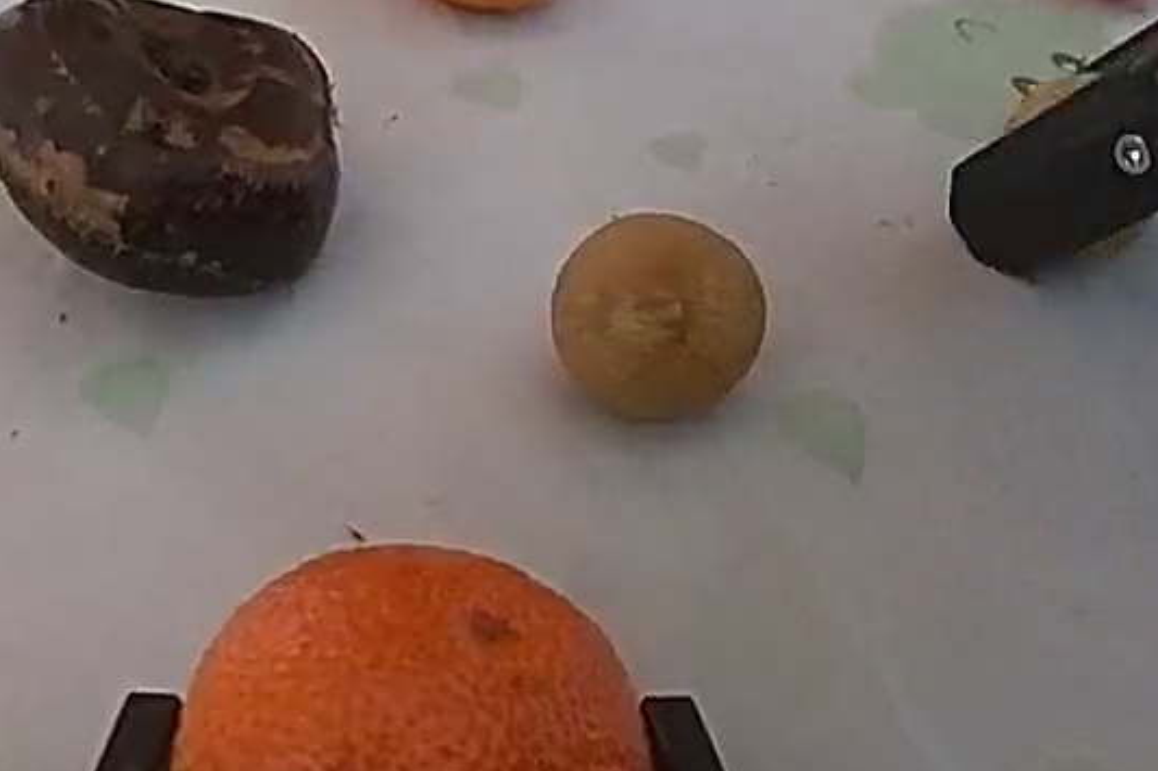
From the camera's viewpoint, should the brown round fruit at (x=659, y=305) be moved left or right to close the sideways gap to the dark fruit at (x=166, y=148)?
left
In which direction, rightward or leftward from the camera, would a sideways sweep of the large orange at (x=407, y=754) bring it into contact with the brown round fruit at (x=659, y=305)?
rightward
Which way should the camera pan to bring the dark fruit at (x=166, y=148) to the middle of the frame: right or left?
left
